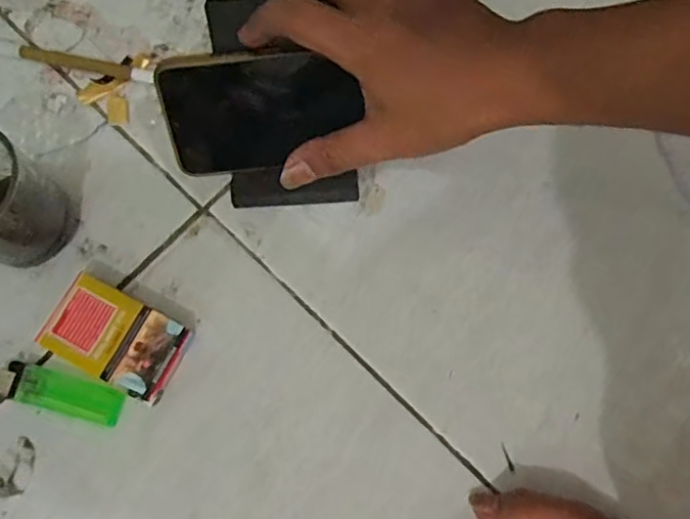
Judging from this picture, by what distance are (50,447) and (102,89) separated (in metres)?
0.24

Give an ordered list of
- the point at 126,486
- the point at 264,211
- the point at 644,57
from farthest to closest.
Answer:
the point at 264,211
the point at 126,486
the point at 644,57

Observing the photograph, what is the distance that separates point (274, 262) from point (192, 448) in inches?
5.04

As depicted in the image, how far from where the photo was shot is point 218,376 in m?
0.39

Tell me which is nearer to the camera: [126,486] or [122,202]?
[126,486]

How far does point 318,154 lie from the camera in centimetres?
33.0

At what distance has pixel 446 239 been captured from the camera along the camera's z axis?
404mm

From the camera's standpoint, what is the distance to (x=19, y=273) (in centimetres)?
40.4

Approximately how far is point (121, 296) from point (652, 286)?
345 millimetres

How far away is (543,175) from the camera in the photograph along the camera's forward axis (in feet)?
1.37

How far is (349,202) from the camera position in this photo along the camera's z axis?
16.29 inches

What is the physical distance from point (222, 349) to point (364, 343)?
0.302 ft

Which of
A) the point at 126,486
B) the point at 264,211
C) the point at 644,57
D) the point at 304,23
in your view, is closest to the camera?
the point at 644,57

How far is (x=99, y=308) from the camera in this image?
384 millimetres

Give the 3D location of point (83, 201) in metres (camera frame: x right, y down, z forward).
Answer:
(-0.180, -0.040, 0.419)

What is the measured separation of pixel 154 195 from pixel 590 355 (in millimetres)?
307

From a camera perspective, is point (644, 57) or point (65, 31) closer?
point (644, 57)

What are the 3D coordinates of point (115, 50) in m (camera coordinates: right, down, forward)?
(-0.168, -0.152, 0.446)

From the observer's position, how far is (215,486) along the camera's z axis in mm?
369

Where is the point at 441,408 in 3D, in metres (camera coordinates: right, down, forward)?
(0.061, 0.095, 0.386)

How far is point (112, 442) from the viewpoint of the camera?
376mm

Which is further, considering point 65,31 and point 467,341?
point 65,31

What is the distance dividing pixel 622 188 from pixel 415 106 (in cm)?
19.0
